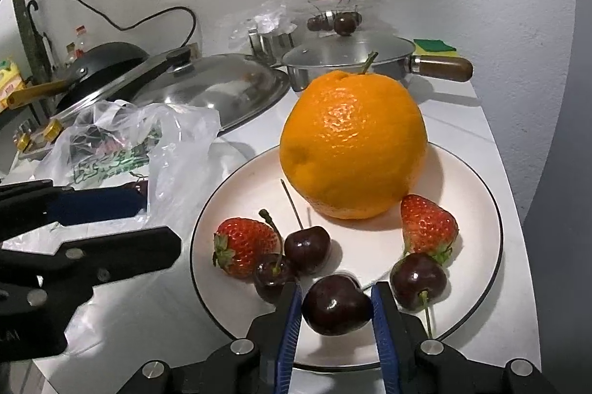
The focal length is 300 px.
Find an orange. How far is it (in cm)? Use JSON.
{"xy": [354, 144], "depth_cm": 14.7}
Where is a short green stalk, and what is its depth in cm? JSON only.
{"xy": [369, 63], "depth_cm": 16.0}
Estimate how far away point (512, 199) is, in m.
0.208
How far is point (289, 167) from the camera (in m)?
0.176
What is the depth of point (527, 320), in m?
0.137
